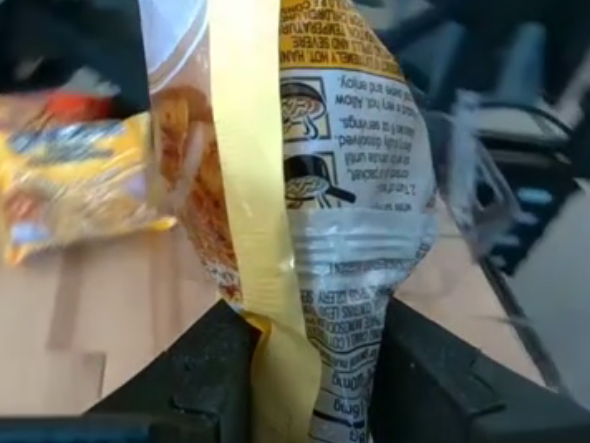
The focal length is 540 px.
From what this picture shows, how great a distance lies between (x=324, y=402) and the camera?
7.8 cm

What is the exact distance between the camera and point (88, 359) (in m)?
0.38

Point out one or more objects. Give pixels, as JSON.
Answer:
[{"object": "flat yellow-and-clear ramen packet", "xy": [287, 158]}]

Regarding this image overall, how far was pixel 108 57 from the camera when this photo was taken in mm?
227

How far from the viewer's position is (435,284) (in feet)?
1.76

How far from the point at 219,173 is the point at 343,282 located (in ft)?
0.08

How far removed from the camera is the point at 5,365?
0.36 meters

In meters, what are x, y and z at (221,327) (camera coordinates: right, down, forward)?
(-0.012, 0.016, 0.083)

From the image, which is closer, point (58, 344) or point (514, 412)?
point (514, 412)

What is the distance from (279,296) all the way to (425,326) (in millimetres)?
25

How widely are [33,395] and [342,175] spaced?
0.35m

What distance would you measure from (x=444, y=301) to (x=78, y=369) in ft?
1.09

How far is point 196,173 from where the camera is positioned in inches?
3.14

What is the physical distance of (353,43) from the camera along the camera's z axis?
0.256ft

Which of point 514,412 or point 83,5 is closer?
point 514,412

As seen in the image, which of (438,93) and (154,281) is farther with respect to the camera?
(438,93)

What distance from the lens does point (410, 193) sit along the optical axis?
8.5 centimetres

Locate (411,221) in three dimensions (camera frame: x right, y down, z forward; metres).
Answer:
(0.018, 0.000, 0.085)
